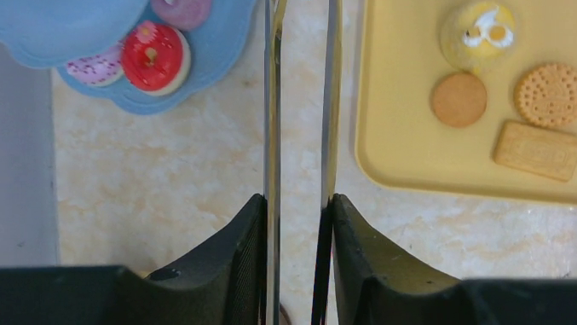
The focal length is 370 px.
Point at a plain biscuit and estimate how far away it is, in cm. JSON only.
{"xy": [458, 99], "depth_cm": 29.7}
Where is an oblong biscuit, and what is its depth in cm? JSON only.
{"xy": [538, 150], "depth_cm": 28.2}
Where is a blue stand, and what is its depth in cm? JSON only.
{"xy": [222, 28], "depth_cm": 35.0}
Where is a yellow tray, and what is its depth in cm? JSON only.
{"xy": [409, 2], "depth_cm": 30.8}
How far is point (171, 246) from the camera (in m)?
0.389
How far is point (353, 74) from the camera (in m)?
0.327
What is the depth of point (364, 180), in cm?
33.1
